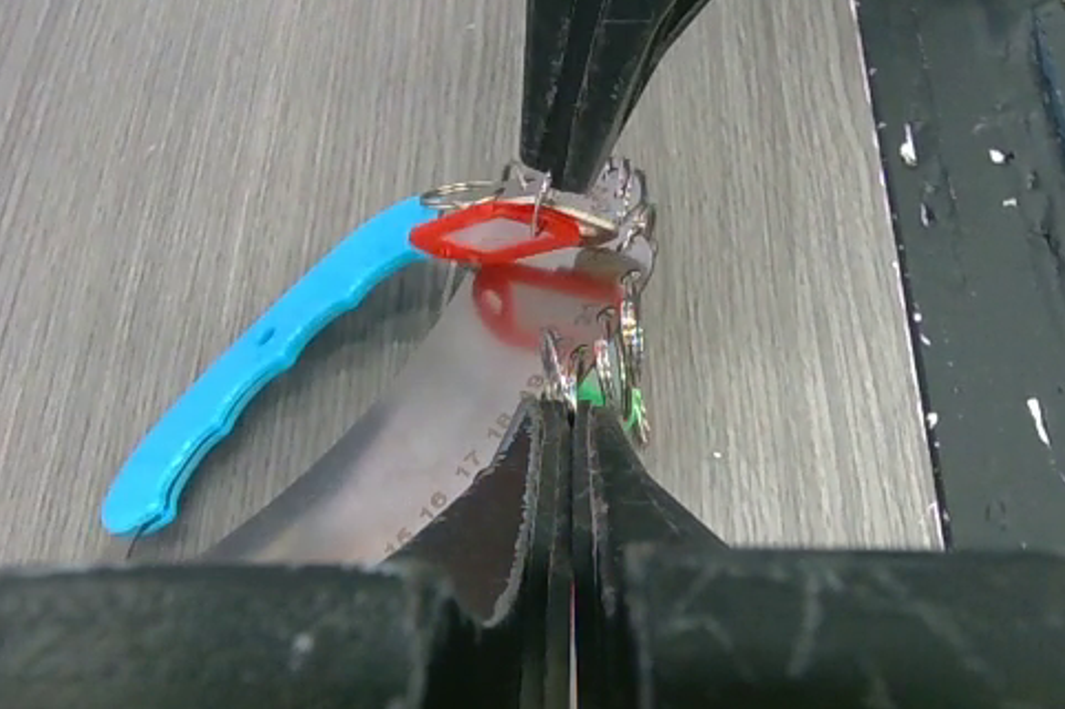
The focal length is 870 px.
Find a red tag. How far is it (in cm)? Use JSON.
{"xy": [555, 235], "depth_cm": 16.6}
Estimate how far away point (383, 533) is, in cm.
16.0
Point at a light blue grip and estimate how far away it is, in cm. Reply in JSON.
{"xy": [142, 498], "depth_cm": 21.6}
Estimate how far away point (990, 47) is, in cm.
29.6
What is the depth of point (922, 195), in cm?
27.0
